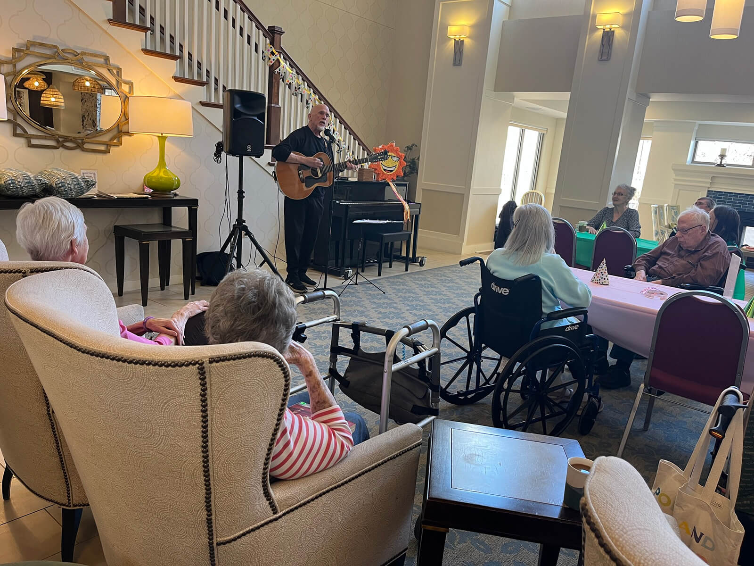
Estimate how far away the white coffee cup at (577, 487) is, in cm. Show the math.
Opposite edges: (581, 457), (567, 506)
Physical size ≈ 12.6 cm
Size in pixels = √((581 − 567)² + (506 − 457)²) = 51 px
Focal length ≈ 540 px
Depth = focal length × physical size / size in pixels = 540 × 12.6 / 51 = 133.4 cm
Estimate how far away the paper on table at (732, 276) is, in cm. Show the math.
Opposite edges: (737, 255), (727, 298)
Physical size ≈ 26.9 cm
Size in pixels = √((737 − 727)² + (298 − 255)²) = 44 px
Depth = focal length × physical size / size in pixels = 540 × 26.9 / 44 = 330.1 cm
